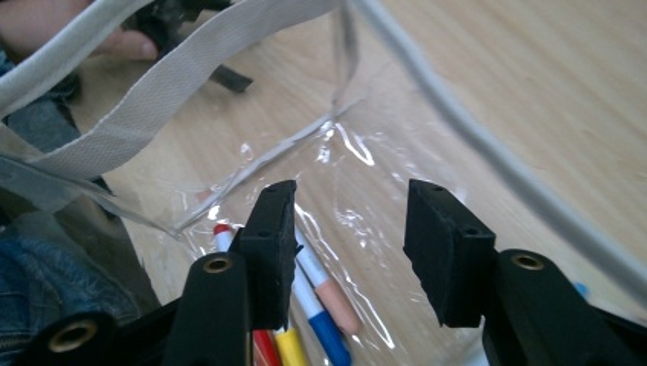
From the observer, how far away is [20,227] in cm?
36.3

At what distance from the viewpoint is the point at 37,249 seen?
346mm

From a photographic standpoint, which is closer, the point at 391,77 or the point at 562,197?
the point at 562,197

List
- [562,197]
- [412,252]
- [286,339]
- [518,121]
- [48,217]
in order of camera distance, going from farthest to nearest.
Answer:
1. [48,217]
2. [518,121]
3. [562,197]
4. [286,339]
5. [412,252]

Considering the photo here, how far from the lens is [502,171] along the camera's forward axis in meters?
0.309

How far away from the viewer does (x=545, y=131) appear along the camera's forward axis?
1.051 ft

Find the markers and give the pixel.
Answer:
(321, 298)

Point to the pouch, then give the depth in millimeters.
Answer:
(92, 144), 147 millimeters

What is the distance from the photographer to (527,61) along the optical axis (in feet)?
1.141

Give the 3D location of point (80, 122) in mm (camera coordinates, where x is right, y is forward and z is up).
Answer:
(-262, 355, 65)

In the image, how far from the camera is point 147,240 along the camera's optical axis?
1.001 ft

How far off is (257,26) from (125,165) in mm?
223

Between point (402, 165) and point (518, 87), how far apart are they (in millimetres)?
150

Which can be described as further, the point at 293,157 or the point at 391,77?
the point at 391,77

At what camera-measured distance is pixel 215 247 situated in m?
0.299

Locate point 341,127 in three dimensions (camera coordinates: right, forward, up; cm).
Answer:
(1.8, 33.3, 5.6)

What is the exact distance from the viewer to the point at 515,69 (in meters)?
0.345

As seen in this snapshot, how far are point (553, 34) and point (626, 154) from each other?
0.148 m

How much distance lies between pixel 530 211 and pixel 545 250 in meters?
0.036
